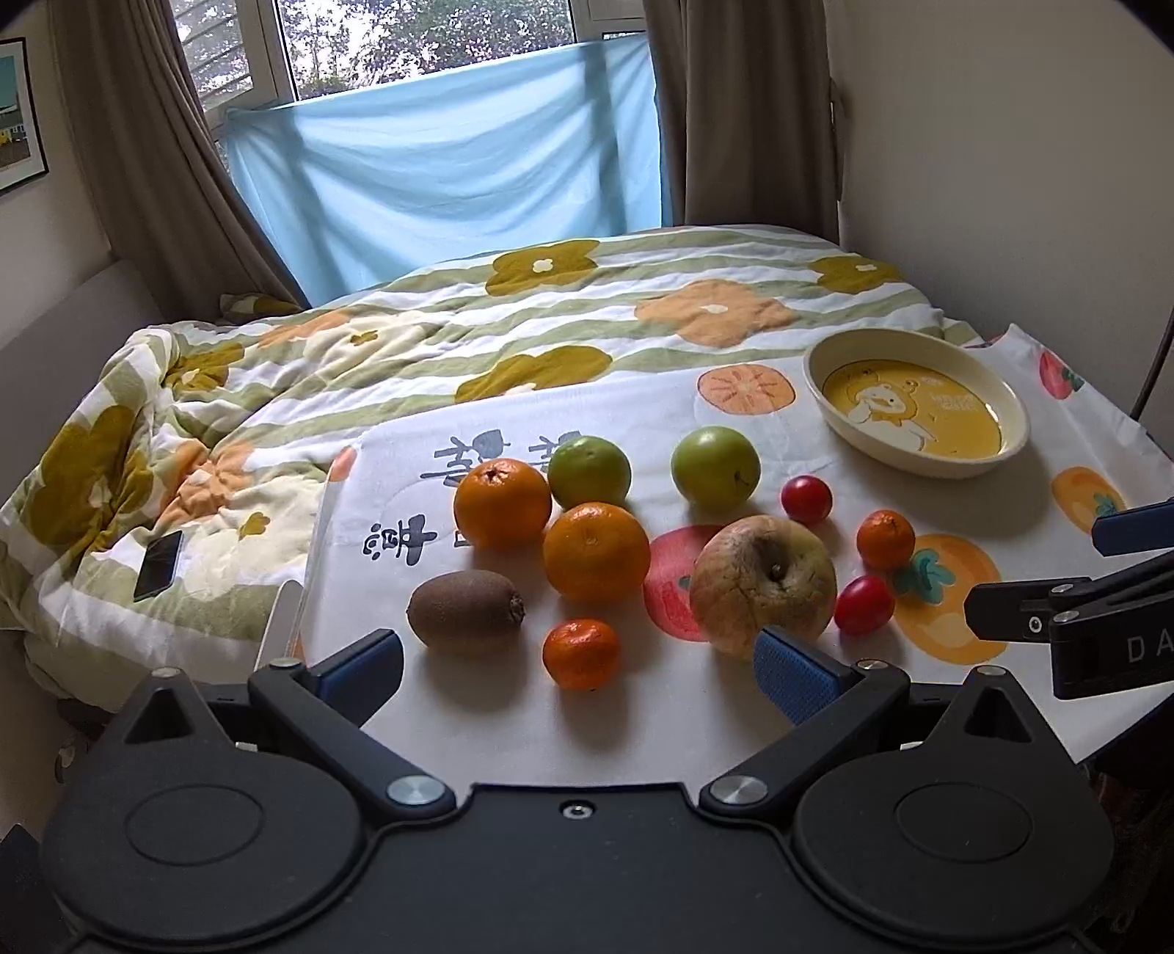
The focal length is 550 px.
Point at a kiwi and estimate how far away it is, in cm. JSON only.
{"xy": [467, 610], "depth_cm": 27.0}
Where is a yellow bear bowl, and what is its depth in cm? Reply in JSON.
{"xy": [910, 398], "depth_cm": 39.1}
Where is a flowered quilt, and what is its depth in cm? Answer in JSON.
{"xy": [210, 432], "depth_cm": 88.9}
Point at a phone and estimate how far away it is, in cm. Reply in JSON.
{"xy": [156, 571], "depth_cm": 63.4}
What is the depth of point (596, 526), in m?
0.283
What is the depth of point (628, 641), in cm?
28.2
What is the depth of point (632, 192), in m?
1.479
